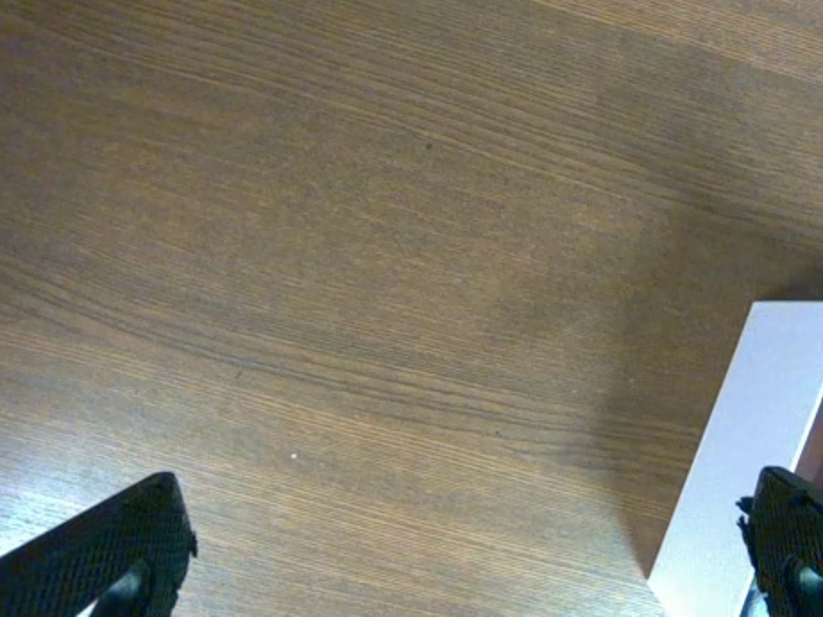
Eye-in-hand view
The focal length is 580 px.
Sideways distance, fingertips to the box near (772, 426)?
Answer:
right: 15.3 cm
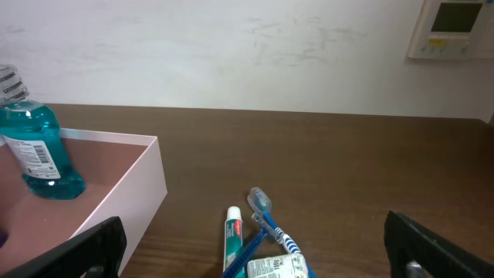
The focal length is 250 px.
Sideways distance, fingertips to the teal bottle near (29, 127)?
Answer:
left: 24.2 cm
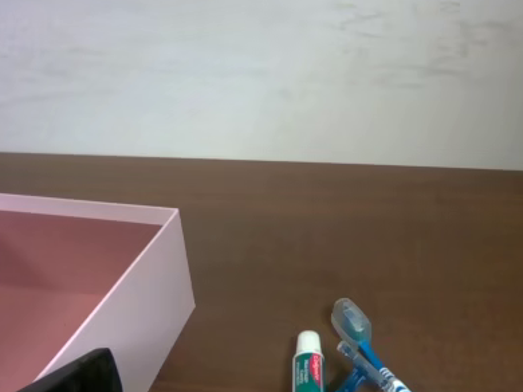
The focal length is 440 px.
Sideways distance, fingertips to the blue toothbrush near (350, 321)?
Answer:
right: 1.6 cm
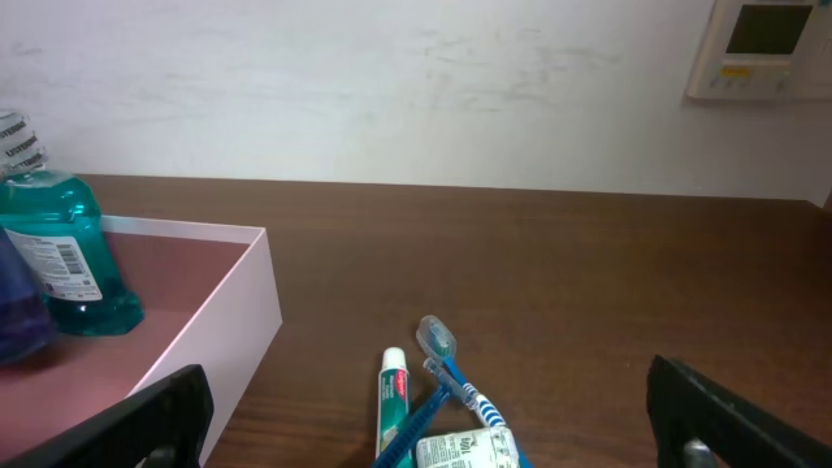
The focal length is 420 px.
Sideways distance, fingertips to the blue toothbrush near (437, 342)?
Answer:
right: 1.8 cm
